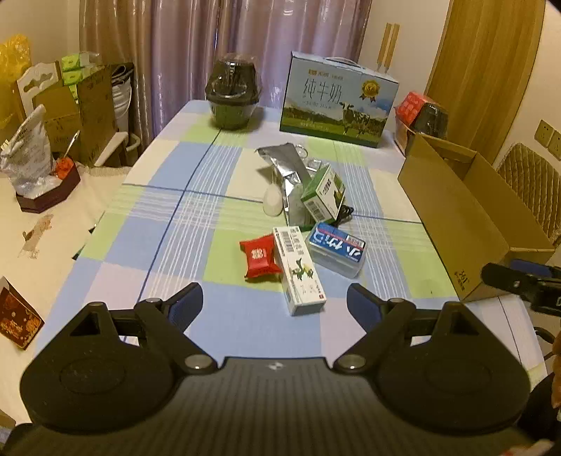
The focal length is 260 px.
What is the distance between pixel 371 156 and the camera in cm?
62.5

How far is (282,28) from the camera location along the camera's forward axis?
3.834 feet

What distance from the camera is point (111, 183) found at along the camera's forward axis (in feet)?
2.69

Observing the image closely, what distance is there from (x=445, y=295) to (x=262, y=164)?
41.1 cm

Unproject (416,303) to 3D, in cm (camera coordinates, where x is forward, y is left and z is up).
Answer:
(32.3, -19.4, -10.6)

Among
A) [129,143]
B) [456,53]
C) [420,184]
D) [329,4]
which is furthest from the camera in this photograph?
[129,143]

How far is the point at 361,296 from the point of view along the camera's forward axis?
117mm

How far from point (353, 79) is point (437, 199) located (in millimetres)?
342

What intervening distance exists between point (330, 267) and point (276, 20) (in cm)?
143.1

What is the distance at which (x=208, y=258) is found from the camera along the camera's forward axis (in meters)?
0.34

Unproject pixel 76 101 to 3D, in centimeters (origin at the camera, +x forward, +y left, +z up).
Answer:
(77.2, 84.6, 53.1)

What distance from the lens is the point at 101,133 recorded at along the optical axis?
99.7 centimetres

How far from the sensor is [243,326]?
279mm

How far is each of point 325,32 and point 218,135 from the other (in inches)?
44.32

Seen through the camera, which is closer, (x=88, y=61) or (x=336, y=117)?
(x=336, y=117)

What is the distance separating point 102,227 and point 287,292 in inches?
11.63

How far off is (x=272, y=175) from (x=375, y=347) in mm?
451

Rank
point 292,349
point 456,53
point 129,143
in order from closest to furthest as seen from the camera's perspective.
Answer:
point 292,349 < point 456,53 < point 129,143

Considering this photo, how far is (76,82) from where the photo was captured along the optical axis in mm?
832

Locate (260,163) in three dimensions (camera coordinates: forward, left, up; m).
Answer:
(0.523, 0.035, 0.129)

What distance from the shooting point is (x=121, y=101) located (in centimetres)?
116.8

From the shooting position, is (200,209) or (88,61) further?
(88,61)

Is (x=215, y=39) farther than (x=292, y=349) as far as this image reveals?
Yes
